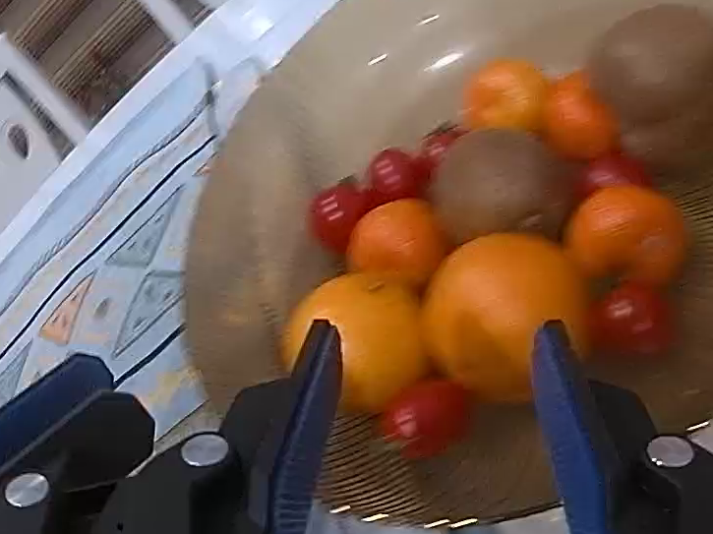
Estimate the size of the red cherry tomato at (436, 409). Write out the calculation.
True size ≈ 3.2 cm
Endpoints: (389, 443), (466, 389)
Size in the image = √((466 − 389)² + (443 − 389)²) = 94 px
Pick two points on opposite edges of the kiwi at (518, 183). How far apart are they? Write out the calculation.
True size ≈ 5.5 cm
Endpoints: (431, 188), (572, 180)
Size in the image = √((572 − 431)² + (188 − 180)²) = 141 px
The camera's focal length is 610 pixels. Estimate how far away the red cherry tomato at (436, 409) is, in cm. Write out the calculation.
Depth = focal length × true size ÷ size in the image = 610 × 3.2 ÷ 94 = 20.8 cm
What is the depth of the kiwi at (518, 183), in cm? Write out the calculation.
Depth = focal length × true size ÷ size in the image = 610 × 5.5 ÷ 141 = 23.8 cm
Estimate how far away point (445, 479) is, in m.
0.180
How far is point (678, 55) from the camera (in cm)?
18.9
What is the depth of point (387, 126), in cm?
31.6
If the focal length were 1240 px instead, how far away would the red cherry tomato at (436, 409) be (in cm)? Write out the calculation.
Depth = focal length × true size ÷ size in the image = 1240 × 3.2 ÷ 94 = 42.2 cm
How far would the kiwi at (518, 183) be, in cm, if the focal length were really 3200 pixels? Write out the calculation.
Depth = focal length × true size ÷ size in the image = 3200 × 5.5 ÷ 141 = 124.8 cm
